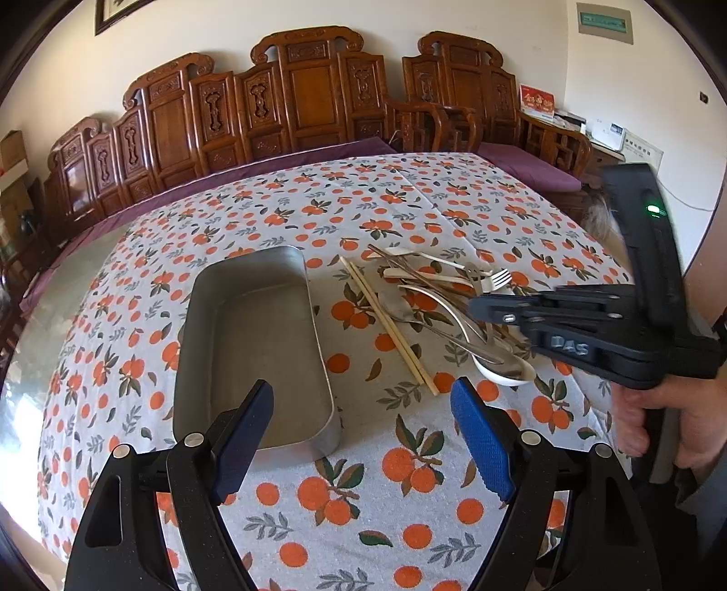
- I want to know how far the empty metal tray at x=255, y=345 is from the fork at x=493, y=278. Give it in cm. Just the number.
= 27.8
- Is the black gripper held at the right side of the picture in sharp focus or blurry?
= Somewhat blurry
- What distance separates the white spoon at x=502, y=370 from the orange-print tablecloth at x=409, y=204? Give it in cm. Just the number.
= 33.8
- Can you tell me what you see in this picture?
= I see a table with an orange-print cloth holding an empty metal tray and a pile of utensils, with a hand holding a black gripper on the right and carved wooden seats behind.
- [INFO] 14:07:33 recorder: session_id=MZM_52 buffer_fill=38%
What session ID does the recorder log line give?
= MZM_52
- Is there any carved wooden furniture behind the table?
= Yes, there is
